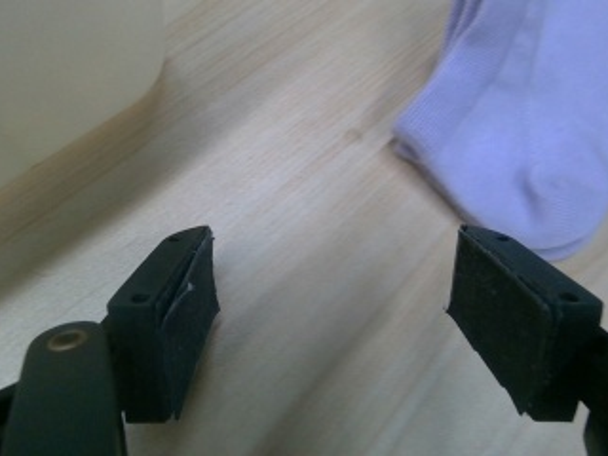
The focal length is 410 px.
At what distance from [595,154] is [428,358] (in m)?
0.11

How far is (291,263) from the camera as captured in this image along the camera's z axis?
0.391 ft

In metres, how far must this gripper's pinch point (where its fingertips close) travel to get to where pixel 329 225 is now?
0.01

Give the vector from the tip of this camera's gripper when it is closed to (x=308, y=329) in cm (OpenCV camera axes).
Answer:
(-0.6, 2.1, 0.1)

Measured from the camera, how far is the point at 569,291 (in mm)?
68

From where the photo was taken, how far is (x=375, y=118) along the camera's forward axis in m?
0.14

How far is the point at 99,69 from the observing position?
0.335ft

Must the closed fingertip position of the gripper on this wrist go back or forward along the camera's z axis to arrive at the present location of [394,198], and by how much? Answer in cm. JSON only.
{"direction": "forward", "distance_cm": 2.0}

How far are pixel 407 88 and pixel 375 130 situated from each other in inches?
0.93

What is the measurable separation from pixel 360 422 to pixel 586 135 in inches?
5.42

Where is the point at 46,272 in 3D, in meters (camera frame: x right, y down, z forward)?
(-0.067, 0.012, 0.105)

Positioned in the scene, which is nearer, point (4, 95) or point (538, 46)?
point (4, 95)

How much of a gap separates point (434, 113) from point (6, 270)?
0.423 ft

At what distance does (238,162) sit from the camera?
0.413ft

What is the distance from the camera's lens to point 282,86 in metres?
0.14

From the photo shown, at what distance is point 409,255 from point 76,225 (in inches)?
3.78

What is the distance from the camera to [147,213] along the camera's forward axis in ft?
0.38

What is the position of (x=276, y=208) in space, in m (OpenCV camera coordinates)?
(-0.008, -0.006, 0.124)

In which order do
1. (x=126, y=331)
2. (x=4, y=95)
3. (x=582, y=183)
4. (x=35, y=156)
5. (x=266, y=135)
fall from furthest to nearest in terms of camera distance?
(x=582, y=183) > (x=266, y=135) > (x=35, y=156) > (x=4, y=95) > (x=126, y=331)

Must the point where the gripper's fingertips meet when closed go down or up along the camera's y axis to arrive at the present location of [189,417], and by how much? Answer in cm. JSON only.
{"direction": "down", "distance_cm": 3.9}

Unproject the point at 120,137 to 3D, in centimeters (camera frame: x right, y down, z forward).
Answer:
(-5.4, -2.7, 12.0)

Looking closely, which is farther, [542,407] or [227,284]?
[227,284]

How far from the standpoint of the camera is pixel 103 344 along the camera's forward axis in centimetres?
6.2

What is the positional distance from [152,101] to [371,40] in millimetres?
82

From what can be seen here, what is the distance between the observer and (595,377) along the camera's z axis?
0.07 meters

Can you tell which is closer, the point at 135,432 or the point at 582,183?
the point at 135,432

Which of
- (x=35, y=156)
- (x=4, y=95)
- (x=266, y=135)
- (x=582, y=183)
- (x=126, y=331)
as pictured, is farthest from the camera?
(x=582, y=183)
